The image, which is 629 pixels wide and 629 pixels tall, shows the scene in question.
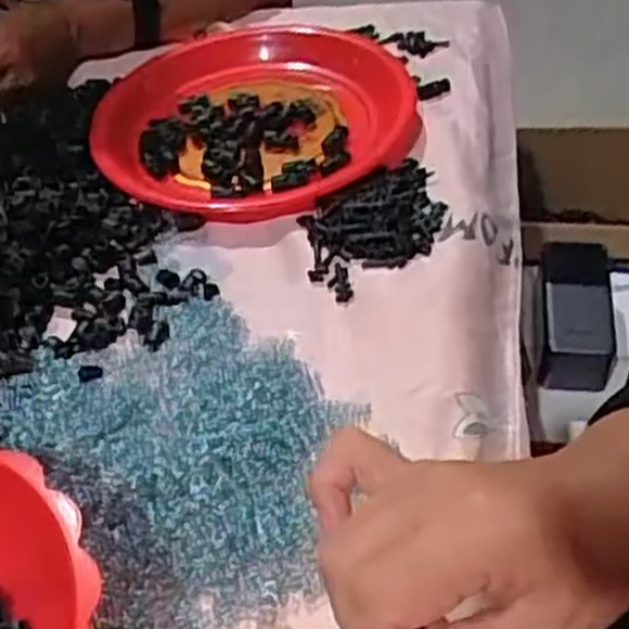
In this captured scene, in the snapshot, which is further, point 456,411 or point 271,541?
point 456,411

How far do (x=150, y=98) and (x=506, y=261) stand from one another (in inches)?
13.54

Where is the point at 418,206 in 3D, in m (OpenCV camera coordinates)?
(0.073, -0.077, 0.636)

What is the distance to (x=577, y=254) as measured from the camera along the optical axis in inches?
30.81

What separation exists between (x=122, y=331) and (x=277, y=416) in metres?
0.143

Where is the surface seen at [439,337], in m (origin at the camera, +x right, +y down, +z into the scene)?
(0.076, 0.015, 0.541)

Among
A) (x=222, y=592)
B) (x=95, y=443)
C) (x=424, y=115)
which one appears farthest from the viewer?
(x=424, y=115)

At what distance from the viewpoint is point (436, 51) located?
827 millimetres

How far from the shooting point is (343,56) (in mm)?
799

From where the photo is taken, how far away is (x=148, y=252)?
0.626m

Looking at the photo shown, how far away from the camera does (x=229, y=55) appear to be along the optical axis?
811 mm

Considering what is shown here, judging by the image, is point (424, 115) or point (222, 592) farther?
point (424, 115)

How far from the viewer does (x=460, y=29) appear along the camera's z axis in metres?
0.847

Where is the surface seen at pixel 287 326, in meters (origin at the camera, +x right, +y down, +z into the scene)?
(-0.018, 0.008, 0.567)

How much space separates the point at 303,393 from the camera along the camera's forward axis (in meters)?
0.510

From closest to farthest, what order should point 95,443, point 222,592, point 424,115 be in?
point 222,592 → point 95,443 → point 424,115

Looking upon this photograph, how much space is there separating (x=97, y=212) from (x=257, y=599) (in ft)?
1.139

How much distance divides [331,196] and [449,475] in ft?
1.191

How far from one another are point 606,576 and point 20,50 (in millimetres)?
688

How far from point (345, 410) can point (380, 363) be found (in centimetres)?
4.2

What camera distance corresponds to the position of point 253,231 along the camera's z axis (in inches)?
25.35

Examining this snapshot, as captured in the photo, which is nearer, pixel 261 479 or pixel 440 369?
pixel 261 479

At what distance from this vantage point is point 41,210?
64.0 centimetres
